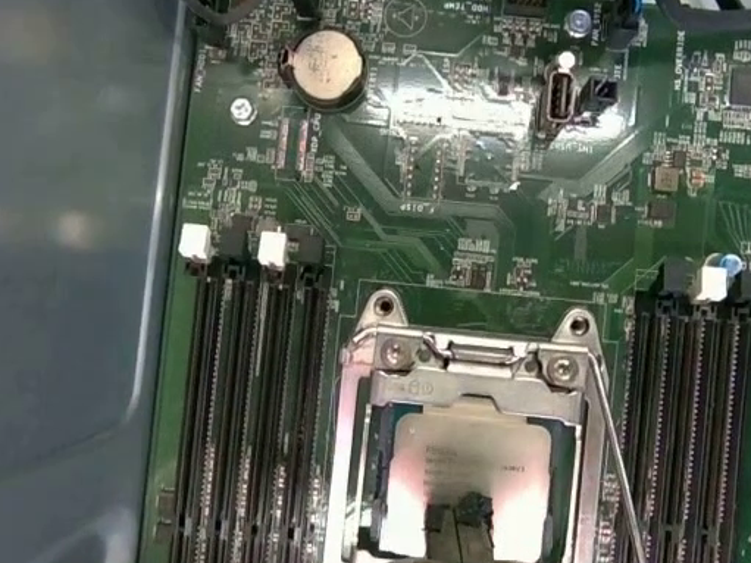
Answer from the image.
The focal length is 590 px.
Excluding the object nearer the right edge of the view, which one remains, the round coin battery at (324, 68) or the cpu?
The round coin battery.
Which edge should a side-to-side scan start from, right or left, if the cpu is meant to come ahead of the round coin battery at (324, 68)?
Right.
